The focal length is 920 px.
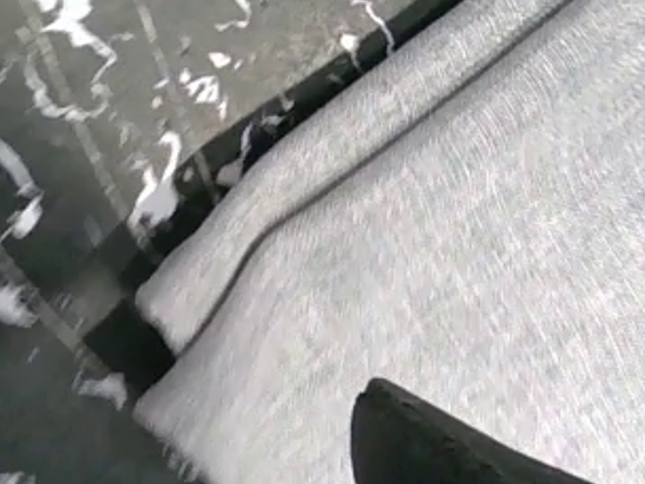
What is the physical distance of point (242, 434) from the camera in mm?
219

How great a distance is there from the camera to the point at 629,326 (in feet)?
0.888

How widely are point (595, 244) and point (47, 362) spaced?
0.145 m

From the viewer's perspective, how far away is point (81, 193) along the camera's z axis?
0.644 feet

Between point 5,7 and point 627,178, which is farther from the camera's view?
point 627,178

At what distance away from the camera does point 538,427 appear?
0.269 metres

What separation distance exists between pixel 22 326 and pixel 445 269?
4.19 inches

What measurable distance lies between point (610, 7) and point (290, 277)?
0.328 feet

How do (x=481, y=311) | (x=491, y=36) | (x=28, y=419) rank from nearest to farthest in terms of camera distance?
1. (x=28, y=419)
2. (x=491, y=36)
3. (x=481, y=311)

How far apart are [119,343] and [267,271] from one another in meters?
0.038

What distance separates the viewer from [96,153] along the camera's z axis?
0.195 meters

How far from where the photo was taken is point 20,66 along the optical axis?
0.183 meters

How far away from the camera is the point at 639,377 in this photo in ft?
0.913

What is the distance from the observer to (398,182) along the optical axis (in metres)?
0.228

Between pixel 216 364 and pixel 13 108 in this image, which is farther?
pixel 216 364

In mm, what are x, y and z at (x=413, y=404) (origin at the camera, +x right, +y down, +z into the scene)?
(12, 23, 131)

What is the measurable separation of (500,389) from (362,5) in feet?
0.362

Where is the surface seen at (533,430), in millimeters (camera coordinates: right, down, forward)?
(56, 52, 269)

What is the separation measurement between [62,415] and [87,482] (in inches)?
0.79

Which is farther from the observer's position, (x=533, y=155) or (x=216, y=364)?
(x=533, y=155)

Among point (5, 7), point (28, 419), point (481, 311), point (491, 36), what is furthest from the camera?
point (481, 311)

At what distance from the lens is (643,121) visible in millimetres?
253

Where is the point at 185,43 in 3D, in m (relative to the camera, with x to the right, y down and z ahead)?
(-0.030, -0.043, 0.198)
